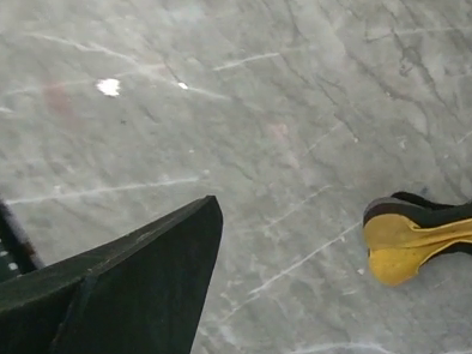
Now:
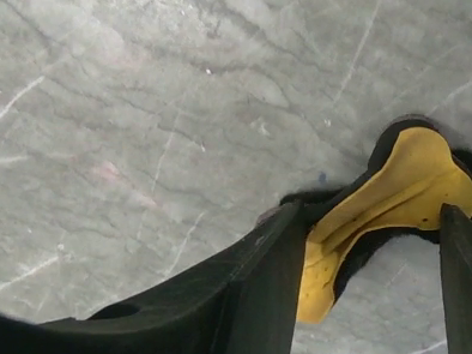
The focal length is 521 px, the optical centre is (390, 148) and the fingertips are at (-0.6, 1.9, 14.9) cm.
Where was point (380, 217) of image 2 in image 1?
[470, 236]
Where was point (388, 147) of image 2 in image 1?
out of view
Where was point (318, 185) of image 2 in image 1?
[420, 194]
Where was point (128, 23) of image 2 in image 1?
[355, 45]
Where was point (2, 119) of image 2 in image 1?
[231, 68]
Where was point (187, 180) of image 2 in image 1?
[331, 158]
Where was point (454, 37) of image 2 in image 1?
out of view
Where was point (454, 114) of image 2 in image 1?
out of view
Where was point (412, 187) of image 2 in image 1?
out of view
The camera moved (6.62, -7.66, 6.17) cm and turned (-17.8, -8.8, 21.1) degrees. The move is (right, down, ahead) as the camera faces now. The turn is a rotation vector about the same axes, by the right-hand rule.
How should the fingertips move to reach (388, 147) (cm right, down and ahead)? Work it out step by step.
In image 1: out of view, so can't triangulate
Depth ≈ 15.3 cm
Right of the camera = (x - centre x) × depth / focal length = (388 - 390) × 15.3 / 521 = -0.1 cm
Down from the camera = (y - centre y) × depth / focal length = (147 - 148) × 15.3 / 521 = 0.0 cm
From the fingertips = (right, down, depth) - fingertips = (-0.1, 0.0, 15.3) - (-0.6, 1.9, 14.9) = (0.5, -1.9, 0.4) cm
Would closing now pinch that exact spot? no
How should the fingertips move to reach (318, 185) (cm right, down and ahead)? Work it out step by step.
In image 1: (420, 194)
Lens distortion: small
Corrected for the turn = (420, 194) rotated by (17.8, 8.8, -21.1) degrees = (487, 3)
Parallax in y = 3 - 185 = -182 px
Pixels from centre = 3 - 148 = -145 px
Depth = (focal length × move down - pixels from centre × move ahead) / parallax = (521 × (-7.66) - (-145) × 6.17) / (-182) = (-3990.86 - (-894.65)) / (-182) = -3096.21 / (-182) = 17.0 cm
Right of the camera = (x - centre x) × depth / focal length = (318 - 390) × 17.0 / 521 = -2.3 cm
Down from the camera = (y - centre y) × depth / focal length = (185 - 148) × 17.0 / 521 = 1.2 cm
From the fingertips = (right, down, depth) - fingertips = (-2.3, 1.2, 17.0) - (-0.6, 1.9, 14.9) = (-1.7, -0.7, 2.1) cm
Would closing now pinch that exact spot? no
